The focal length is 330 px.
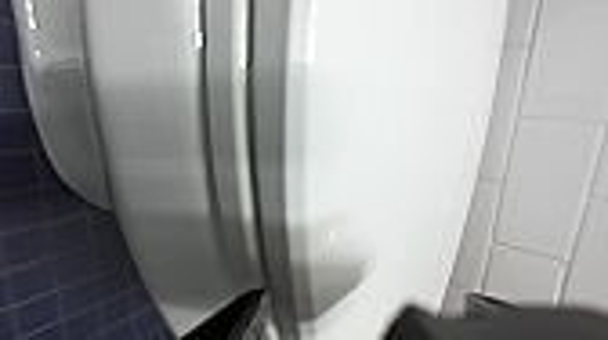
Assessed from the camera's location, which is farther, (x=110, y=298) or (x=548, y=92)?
(x=110, y=298)

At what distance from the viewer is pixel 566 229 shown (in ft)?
1.26

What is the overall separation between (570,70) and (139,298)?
2.364 ft

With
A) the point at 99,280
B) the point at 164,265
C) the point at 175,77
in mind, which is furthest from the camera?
the point at 99,280

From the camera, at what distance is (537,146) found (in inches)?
15.59

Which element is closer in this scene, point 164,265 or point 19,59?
point 164,265

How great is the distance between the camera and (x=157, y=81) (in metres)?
0.12

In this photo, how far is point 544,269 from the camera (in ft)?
1.30

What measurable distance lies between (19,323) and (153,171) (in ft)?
1.61

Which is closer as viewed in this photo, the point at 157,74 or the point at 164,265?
the point at 157,74

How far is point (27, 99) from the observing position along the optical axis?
1.352ft

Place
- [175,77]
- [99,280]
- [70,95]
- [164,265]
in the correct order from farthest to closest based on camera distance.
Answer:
[99,280] → [70,95] → [164,265] → [175,77]

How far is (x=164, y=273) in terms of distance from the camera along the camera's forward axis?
152 mm

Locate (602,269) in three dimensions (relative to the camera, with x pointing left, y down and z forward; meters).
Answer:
(-0.346, 0.103, 0.368)

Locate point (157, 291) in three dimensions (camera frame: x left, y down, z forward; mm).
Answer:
(70, 55, 159)

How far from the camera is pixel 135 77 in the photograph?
12.2 centimetres

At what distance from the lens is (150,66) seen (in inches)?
4.69

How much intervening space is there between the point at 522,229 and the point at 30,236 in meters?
0.65

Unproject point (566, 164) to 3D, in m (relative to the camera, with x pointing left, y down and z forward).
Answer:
(-0.315, -0.017, 0.380)

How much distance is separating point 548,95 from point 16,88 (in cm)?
65.4

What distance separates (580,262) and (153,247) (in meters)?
0.46

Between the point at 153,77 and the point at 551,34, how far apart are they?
0.47 m

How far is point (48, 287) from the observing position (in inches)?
18.18
